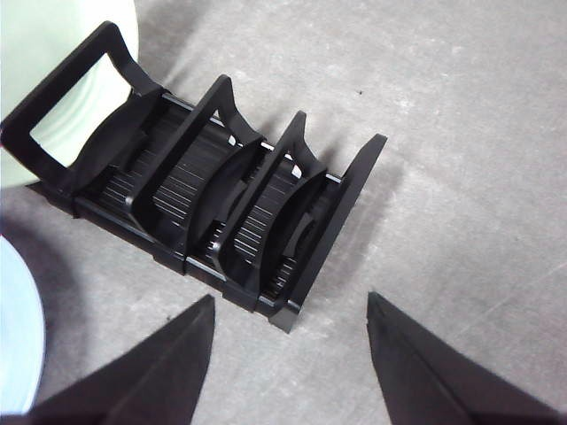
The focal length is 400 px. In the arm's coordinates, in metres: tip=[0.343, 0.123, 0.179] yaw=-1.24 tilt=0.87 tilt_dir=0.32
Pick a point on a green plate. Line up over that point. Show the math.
Green plate: at (52, 52)
Going straight down, the gripper lands at: (285, 370)
Gap right in the picture ~ -0.189 m
Gap up in the picture ~ 0.230 m
Picture right, in the arm's axes = (cos(yaw), sin(yaw)) = (cos(-1.24), sin(-1.24)) = (0.325, -0.946)
Picture up, in the arm's axes = (-sin(yaw), cos(yaw)) = (0.946, 0.325)
Move = gap right * picture right + gap up * picture up = -0.189 * (0.325, -0.946) + 0.230 * (0.946, 0.325) = (0.156, 0.254) m
New position = tip + move = (0.343, 0.123) + (0.156, 0.254) = (0.499, 0.377) m
Length of the move = sqrt(0.156**2 + 0.254**2) = 0.298 m
Lined up before moving (within 0.02 m)? 0.298 >= 0.02, so no
